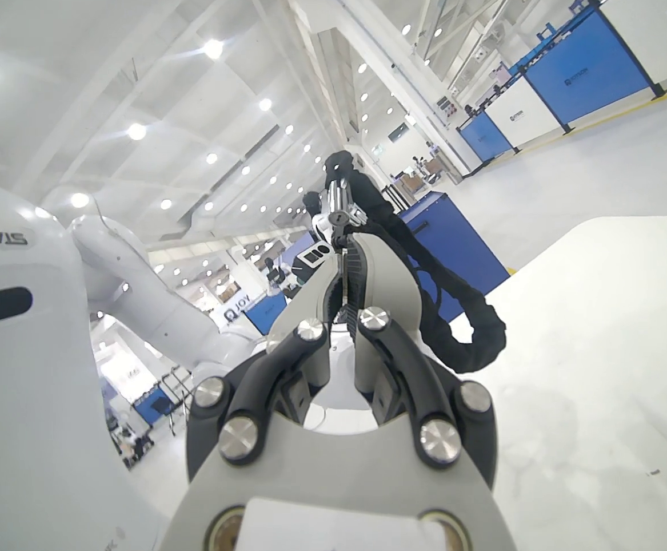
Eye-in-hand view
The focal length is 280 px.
Operator: farther from camera: the spot at (434, 399) or the spot at (512, 102)?
Robot: the spot at (512, 102)
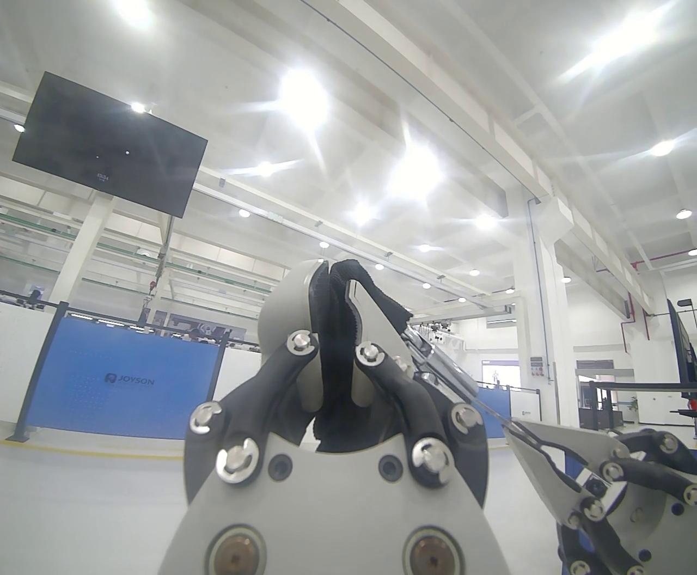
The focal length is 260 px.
Operator: farther from camera: the spot at (589, 278) or the spot at (344, 167)?
Robot: the spot at (589, 278)
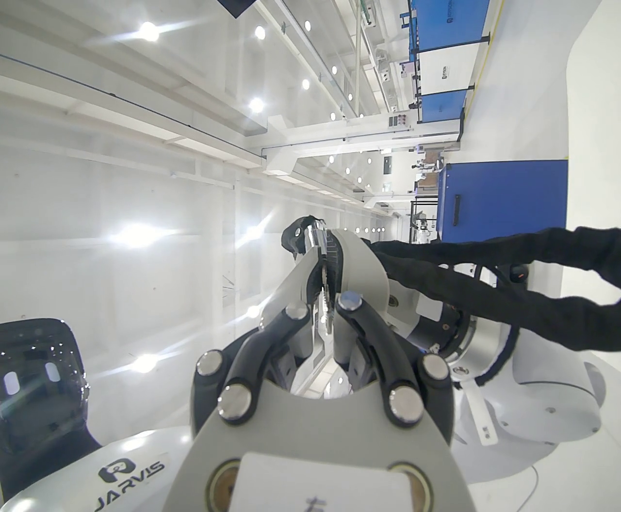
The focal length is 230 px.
Operator: farther from camera: the spot at (283, 344) or the spot at (134, 480)?
Robot: the spot at (134, 480)
